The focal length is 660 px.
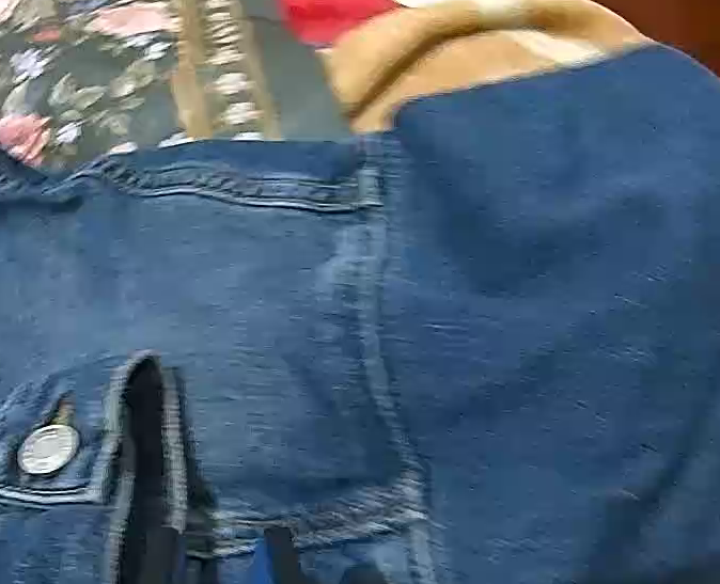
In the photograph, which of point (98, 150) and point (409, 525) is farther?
point (98, 150)

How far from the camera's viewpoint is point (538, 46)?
24.6 centimetres

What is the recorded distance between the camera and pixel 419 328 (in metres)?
0.169

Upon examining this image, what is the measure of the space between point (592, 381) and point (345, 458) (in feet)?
0.209

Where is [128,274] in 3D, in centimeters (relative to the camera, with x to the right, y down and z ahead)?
(-7.7, -0.7, 21.2)

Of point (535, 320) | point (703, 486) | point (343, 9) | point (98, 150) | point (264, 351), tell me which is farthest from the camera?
point (343, 9)

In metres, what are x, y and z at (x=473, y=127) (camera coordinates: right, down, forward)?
(0.032, -0.045, 0.176)

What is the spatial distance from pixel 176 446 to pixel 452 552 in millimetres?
74

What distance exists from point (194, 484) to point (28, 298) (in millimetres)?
105

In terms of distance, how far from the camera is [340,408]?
0.547 feet

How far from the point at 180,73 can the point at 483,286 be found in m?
0.188

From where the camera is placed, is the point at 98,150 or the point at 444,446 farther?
the point at 98,150

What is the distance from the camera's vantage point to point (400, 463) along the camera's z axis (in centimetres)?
15.7

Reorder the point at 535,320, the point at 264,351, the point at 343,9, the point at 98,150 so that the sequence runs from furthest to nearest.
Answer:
the point at 343,9 → the point at 98,150 → the point at 264,351 → the point at 535,320

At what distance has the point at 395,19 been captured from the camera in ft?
0.836

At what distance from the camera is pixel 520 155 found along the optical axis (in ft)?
0.552

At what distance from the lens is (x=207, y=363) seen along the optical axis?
183 millimetres

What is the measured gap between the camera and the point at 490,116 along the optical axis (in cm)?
17.4

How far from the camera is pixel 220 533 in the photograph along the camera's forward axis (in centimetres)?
15.3

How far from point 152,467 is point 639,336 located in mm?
123

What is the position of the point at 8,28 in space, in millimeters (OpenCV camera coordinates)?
(-241, -203, 404)

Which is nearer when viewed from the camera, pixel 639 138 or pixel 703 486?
pixel 703 486

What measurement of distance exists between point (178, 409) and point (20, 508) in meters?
0.052
